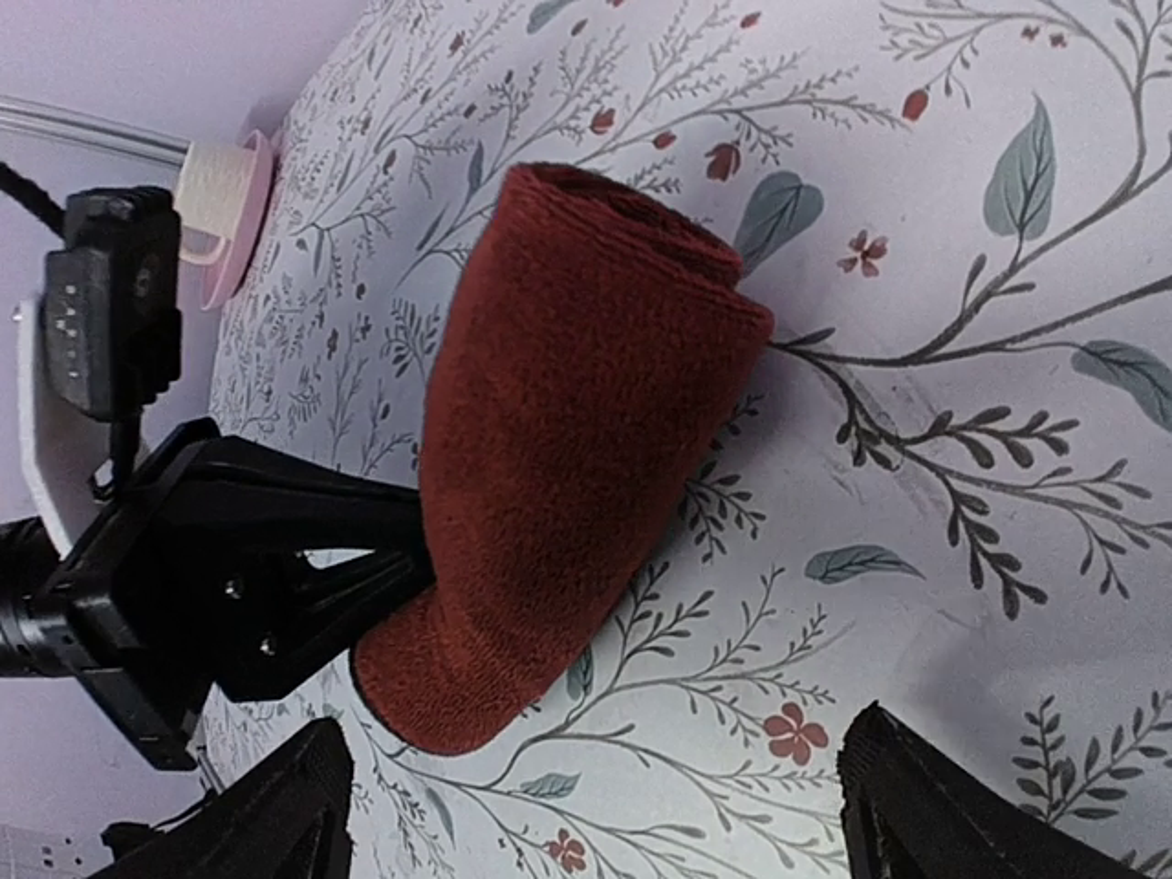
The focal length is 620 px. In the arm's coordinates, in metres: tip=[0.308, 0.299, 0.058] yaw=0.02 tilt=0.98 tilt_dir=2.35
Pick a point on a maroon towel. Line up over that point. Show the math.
Maroon towel: at (605, 343)
Where the gripper would land: (751, 702)
Offset right in the image ≈ 0.005 m, after correcting for the viewing angle (in raw pixels, the point is left of the landing spot)
Offset up in the image ≈ 0.069 m
Image right, in the arm's axes = (cos(yaw), sin(yaw)) = (cos(0.02), sin(0.02)) = (1.000, 0.020)
Image up, in the arm's axes = (-sin(yaw), cos(yaw)) = (-0.020, 1.000)
Move = offset right * image right + offset up * image up = 0.005 * (1.000, 0.020) + 0.069 * (-0.020, 1.000) = (0.004, 0.069) m
Goal = tip + move = (0.308, 0.299) + (0.004, 0.069) = (0.312, 0.368) m
Length of the move = sqrt(0.004^2 + 0.069^2) = 0.069 m
Lined up already (within 0.02 m)? 0.069 >= 0.02, so no
